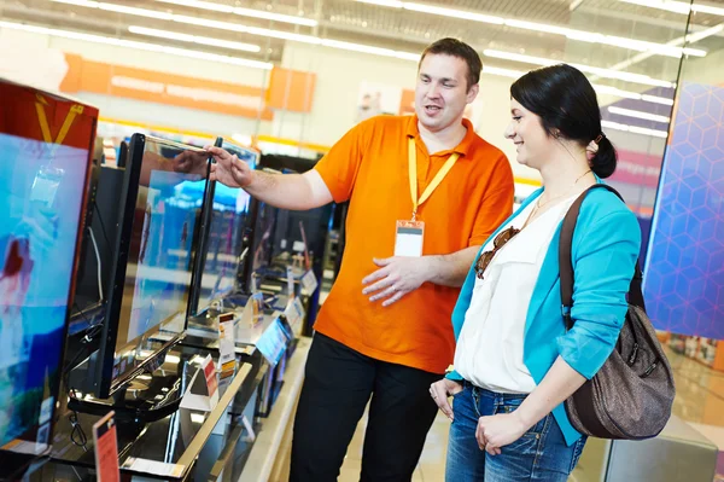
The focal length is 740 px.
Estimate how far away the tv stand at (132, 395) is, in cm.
176.3
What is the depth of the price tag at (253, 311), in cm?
281.6
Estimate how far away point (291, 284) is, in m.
4.031
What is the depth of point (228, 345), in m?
2.285
